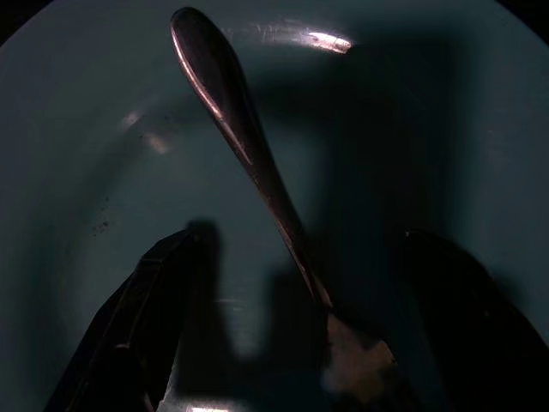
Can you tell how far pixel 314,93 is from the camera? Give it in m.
about 0.12 metres
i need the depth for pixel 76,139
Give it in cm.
about 11 centimetres
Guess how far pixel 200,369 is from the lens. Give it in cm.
about 10 centimetres
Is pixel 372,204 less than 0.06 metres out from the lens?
no
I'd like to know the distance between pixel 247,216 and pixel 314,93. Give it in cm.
about 5 centimetres
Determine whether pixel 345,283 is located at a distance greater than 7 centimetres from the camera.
yes
